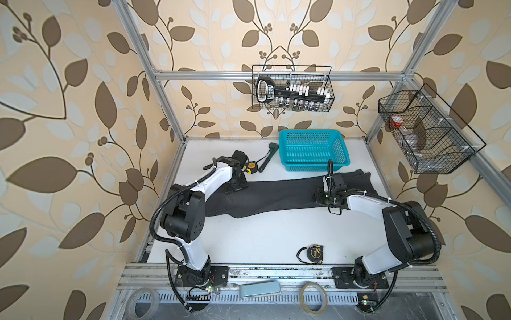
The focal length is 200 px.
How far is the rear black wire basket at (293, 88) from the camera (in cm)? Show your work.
Edges: (293, 65), (293, 110)
Physical size ≈ 21.4 cm
Apparent size = 110 - 65 = 45 px
Distance = focal length * physical size / apparent size = 200 * 21.4 / 45 = 95.1 cm
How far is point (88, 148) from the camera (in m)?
0.616
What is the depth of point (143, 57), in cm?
85.6
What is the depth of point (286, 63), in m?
0.904
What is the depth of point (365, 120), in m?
1.155
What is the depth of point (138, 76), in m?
0.862
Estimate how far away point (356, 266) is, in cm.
67.2
